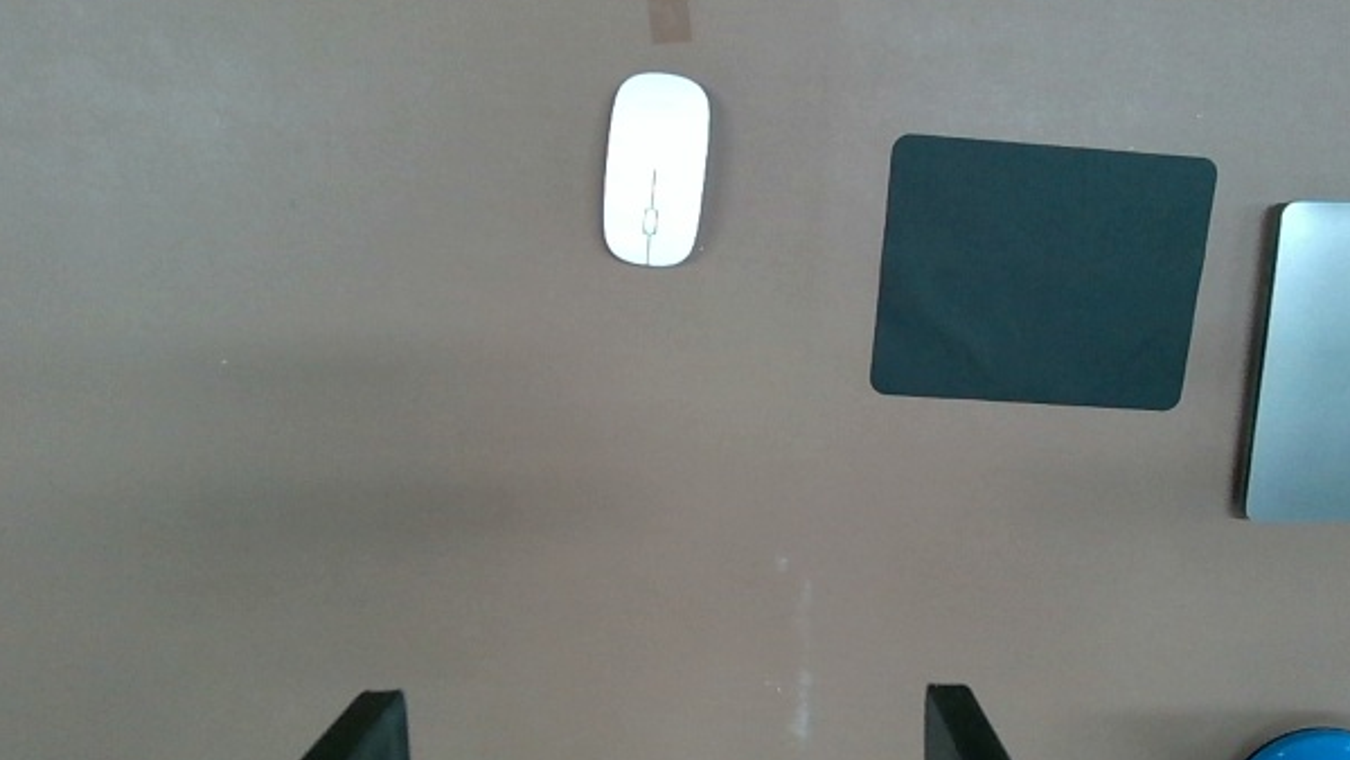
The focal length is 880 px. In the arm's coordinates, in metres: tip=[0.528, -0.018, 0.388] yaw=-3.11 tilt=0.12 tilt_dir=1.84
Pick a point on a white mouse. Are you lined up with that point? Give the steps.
White mouse: pixel (661, 109)
Spot straight below the gripper: (691, 342)
Gap right in the image ≈ -0.014 m
Gap up in the image ≈ 0.141 m
Image right, in the arm's axes = (cos(yaw), sin(yaw)) = (cos(-3.11), sin(-3.11)) = (-1.000, -0.032)
Image up, in the arm's axes = (-sin(yaw), cos(yaw)) = (0.032, -1.000)
Move = gap right × image right + gap up × image up = -0.014 × (-1.000, -0.032) + 0.141 × (0.032, -1.000) = (0.019, -0.141) m
Goal = tip + move = (0.528, -0.018) + (0.019, -0.141) = (0.547, -0.159) m
Length of the move = √(0.019² + (-0.141)²) = 0.142 m
Lined up (within 0.02 m)? 0.142 ≥ 0.02, so no
